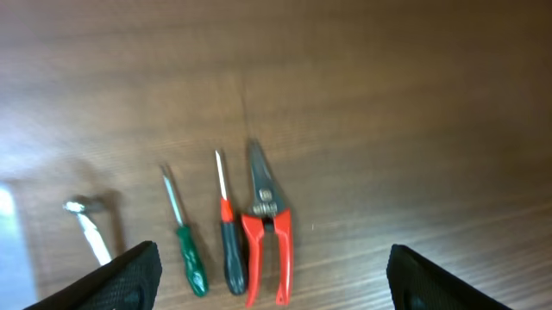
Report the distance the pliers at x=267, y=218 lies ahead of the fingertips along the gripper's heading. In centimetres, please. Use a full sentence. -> The forward distance from the fingertips along the gripper's pointing direction to the pliers at x=267, y=218 is 16.6 cm.
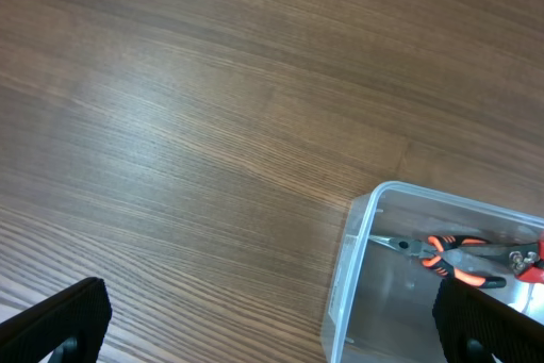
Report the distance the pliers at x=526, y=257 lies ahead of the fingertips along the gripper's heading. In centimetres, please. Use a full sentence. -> The forward distance from the fingertips along the gripper's pointing direction to the pliers at x=526, y=257 is 21.3 cm.
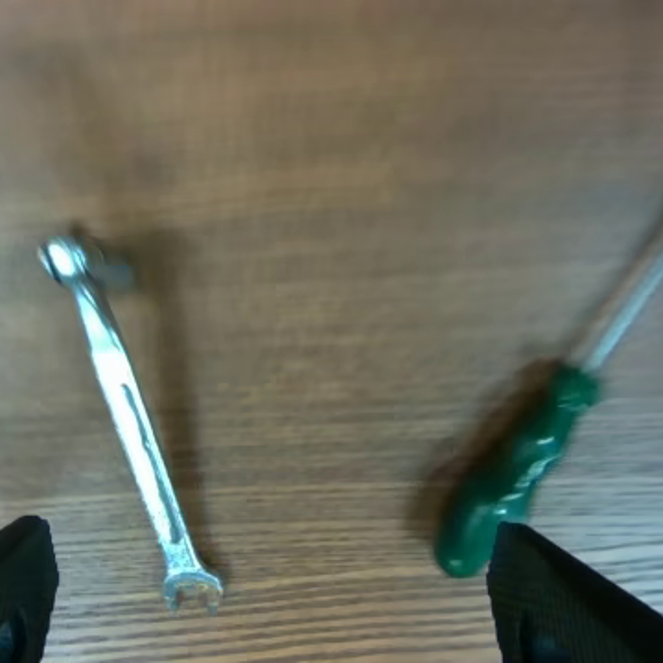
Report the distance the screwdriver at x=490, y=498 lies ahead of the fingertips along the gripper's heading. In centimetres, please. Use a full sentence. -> The forward distance from the fingertips along the gripper's pointing direction to the screwdriver at x=490, y=498 is 7.6 cm.
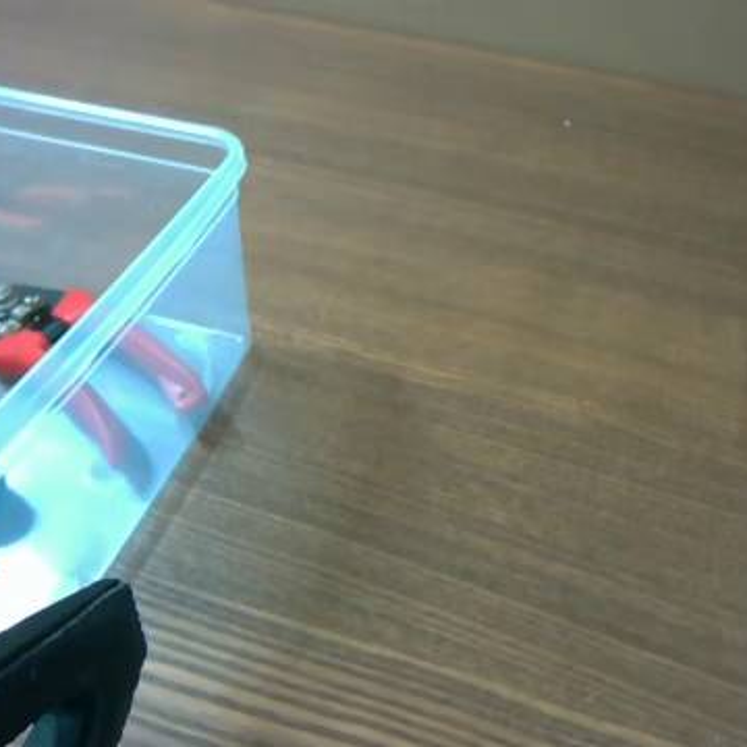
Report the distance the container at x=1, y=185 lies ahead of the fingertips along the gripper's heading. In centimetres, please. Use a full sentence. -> The forward distance from the fingertips along the gripper's pointing direction to the container at x=1, y=185 is 21.9 cm.
